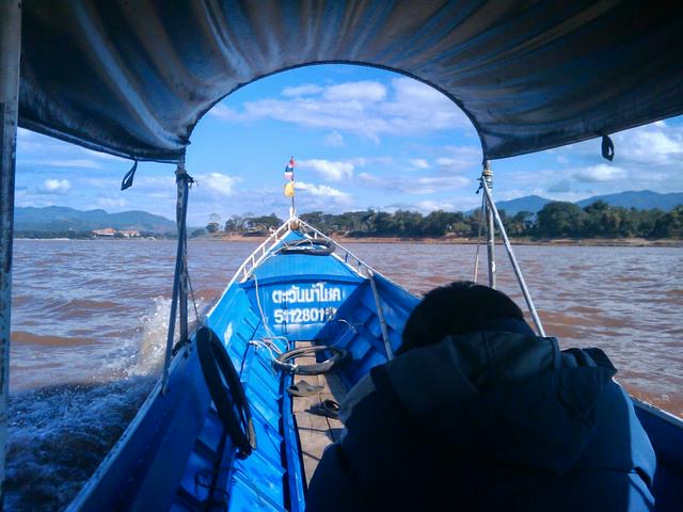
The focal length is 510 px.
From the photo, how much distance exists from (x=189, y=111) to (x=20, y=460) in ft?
13.2

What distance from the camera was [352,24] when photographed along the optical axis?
199 cm

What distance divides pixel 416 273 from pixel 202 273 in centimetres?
742

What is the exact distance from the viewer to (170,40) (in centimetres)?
166

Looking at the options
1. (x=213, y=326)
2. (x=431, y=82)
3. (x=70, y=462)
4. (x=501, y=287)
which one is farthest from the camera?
(x=501, y=287)

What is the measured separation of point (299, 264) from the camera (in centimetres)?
640

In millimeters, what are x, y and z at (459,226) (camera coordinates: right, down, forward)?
(8676, -2159, 37625)

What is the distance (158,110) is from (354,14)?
896 millimetres

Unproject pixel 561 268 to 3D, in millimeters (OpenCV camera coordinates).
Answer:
(8908, 496, 20672)

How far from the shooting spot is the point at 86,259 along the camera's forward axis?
26.8 m

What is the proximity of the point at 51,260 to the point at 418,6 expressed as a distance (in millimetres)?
28148

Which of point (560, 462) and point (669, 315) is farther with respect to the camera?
point (669, 315)

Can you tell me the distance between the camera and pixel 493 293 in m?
1.18

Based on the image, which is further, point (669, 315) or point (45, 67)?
point (669, 315)

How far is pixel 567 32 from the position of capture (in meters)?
1.76

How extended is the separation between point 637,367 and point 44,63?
26.6 ft

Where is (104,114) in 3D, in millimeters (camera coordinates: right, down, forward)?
(-894, -532, 1925)

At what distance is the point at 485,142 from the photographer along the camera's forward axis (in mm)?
3061

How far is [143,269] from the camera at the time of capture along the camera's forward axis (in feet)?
67.8

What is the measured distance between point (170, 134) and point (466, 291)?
182cm

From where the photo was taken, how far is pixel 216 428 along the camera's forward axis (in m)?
2.74

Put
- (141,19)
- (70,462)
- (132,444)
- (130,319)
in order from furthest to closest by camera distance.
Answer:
(130,319)
(70,462)
(132,444)
(141,19)

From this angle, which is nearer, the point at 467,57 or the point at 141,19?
the point at 141,19
